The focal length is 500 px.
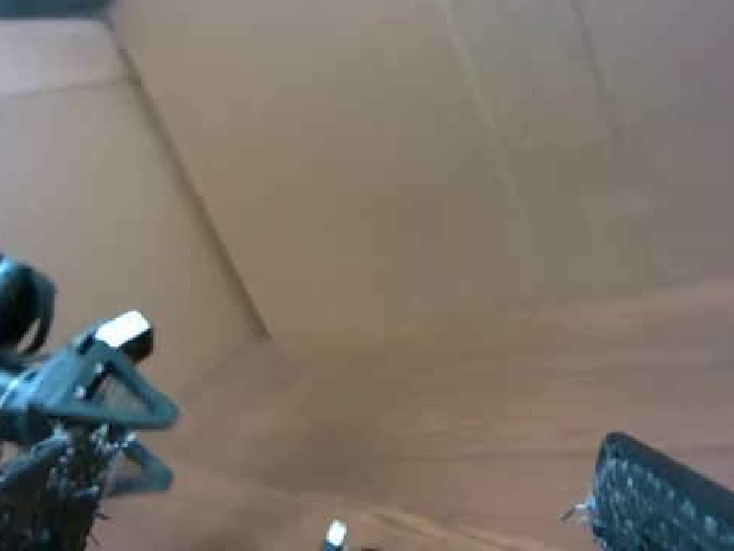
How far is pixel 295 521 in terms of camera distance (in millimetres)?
489

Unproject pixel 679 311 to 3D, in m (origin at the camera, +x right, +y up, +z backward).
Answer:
(0.331, -0.038, -0.528)

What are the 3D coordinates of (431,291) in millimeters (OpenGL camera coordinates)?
(105, -26, -805)

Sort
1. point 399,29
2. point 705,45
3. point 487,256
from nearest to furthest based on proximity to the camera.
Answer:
1. point 705,45
2. point 399,29
3. point 487,256

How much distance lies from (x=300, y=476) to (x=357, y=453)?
0.231 ft

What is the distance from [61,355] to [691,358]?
52.2 cm

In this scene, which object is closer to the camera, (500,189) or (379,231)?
(500,189)

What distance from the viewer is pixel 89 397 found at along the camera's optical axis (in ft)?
1.10

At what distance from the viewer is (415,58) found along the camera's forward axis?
643mm

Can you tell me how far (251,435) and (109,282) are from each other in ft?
1.66

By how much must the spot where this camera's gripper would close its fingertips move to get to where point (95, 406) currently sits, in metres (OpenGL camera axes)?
(-0.179, -0.053, -0.230)

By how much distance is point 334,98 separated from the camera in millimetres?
744

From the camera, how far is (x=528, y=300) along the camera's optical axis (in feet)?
2.31

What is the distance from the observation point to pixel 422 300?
0.82 meters

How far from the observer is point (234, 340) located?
1.16 metres

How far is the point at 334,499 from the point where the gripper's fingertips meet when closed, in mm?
443

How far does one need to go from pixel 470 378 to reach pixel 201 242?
77.6 centimetres

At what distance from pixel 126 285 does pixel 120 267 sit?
0.131 feet

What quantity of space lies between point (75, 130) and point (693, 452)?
3.721 ft

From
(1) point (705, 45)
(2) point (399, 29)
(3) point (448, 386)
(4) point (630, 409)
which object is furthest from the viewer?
(2) point (399, 29)

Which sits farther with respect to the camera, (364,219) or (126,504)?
(364,219)

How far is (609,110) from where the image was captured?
1.788 ft

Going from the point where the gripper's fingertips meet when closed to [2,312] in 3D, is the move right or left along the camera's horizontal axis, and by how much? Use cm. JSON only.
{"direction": "left", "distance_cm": 28.3}

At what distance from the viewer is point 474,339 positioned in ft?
2.21

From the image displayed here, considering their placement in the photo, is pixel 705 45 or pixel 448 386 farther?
pixel 448 386

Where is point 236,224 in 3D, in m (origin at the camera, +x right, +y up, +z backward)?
(-0.271, 0.106, -1.022)

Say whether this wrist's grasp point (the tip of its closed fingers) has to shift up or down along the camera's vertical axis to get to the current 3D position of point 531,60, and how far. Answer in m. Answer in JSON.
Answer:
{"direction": "up", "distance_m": 0.280}
